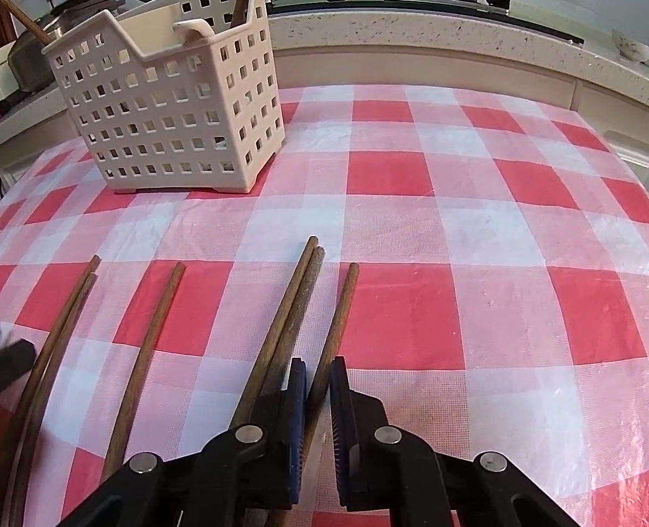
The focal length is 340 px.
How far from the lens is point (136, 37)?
157mm

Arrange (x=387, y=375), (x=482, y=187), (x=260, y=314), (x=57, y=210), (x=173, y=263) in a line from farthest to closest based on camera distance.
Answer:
(x=57, y=210) → (x=482, y=187) → (x=173, y=263) → (x=260, y=314) → (x=387, y=375)

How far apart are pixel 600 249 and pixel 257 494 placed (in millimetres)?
224

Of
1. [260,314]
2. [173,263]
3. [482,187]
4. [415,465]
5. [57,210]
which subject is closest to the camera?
[415,465]

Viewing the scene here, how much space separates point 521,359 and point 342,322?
82 mm

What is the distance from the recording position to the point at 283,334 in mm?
144

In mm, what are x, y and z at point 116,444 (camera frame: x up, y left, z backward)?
(-76, 89, -109)

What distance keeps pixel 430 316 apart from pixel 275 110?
7.25 inches

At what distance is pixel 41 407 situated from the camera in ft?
0.396

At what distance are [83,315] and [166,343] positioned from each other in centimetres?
6.9

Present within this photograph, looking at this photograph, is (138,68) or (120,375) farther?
(138,68)

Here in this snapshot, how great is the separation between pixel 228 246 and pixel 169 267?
3.7cm

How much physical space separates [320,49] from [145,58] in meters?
0.233

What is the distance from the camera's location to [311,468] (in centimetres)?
10.5

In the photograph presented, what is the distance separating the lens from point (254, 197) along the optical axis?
0.710 feet

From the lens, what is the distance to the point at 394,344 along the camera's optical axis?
0.450ft

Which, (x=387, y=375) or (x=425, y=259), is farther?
(x=425, y=259)

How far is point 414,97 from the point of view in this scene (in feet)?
1.061

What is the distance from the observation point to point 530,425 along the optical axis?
0.344 ft

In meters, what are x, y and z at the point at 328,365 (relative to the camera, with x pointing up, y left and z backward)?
(-0.041, -0.002, -0.133)

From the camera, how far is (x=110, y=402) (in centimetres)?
12.5

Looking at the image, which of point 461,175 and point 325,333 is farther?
point 461,175

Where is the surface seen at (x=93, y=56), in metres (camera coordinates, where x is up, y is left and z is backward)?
(0.137, 0.145, -0.148)
